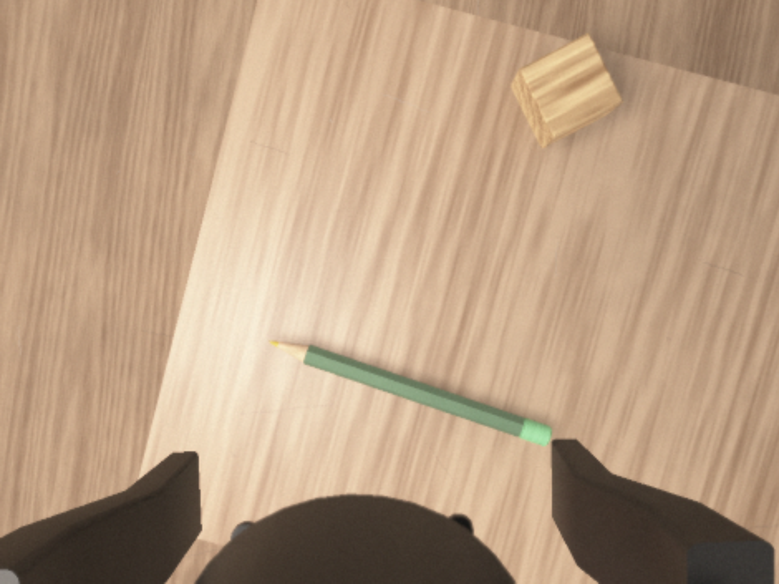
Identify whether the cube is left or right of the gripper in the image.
right
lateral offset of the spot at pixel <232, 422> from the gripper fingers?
8 centimetres to the left
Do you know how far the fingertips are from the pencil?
13 centimetres
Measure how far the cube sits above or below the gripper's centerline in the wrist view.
13 centimetres up
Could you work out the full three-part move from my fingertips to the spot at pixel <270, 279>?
6 centimetres to the left, 4 centimetres up, 15 centimetres forward
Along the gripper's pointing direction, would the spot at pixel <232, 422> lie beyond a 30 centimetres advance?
no
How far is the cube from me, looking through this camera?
27 centimetres
